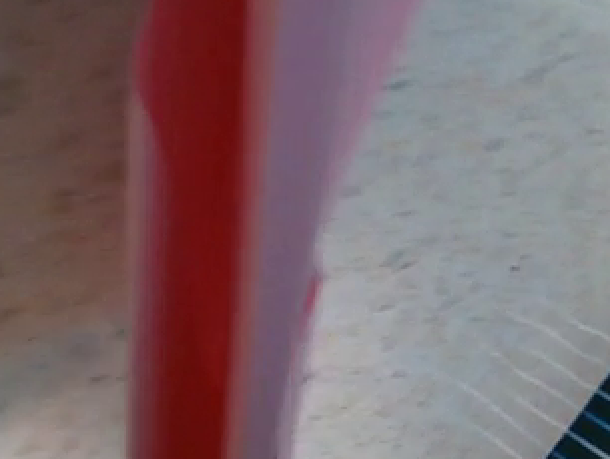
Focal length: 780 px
Prompt: Compare pixel (475, 294) with the paper plane located at (238, 172): which one is closer to the camera?
(a) pixel (475, 294) (b) the paper plane located at (238, 172)
Response: b

Prompt: which is deeper pixel (555, 406) or pixel (329, 450)
(a) pixel (555, 406) (b) pixel (329, 450)
Response: a

Prompt: More than 0.04 metres between the camera and pixel (200, 428)?
(a) Yes (b) No
Response: a

Prompt: Give me the depth of pixel (441, 400).
(a) 0.265 metres (b) 0.154 metres
Response: a

Prompt: Compute the depth of pixel (351, 220) in camera coordinates.
(a) 0.725 metres (b) 0.153 metres (c) 0.333 metres
Response: b

Prompt: Depth of pixel (343, 202) from the viewer?
(a) 0.146 metres (b) 0.067 metres
Response: a

Prompt: Find the distance between pixel (441, 400) and the paper plane located at (238, 172).
(a) 0.815 metres (b) 0.387 metres (c) 1.717 metres (d) 0.184 metres
Response: d

